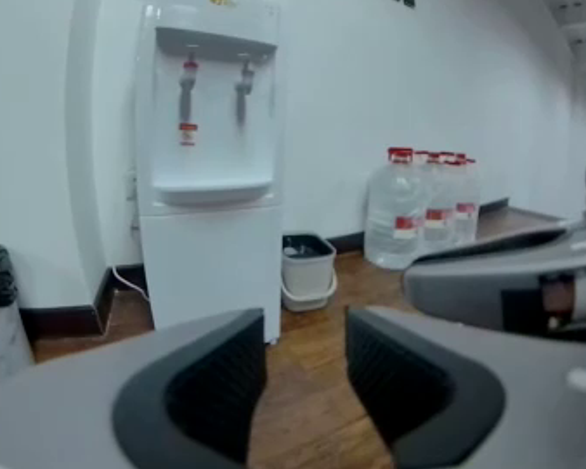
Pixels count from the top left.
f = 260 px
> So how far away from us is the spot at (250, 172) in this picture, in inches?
20.6 in
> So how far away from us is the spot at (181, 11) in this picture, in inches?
12.8 in
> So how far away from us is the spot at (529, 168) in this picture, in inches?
84.2 in
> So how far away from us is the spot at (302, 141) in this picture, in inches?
38.0 in
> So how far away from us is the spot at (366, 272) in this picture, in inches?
41.6 in
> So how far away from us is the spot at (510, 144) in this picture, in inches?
70.6 in
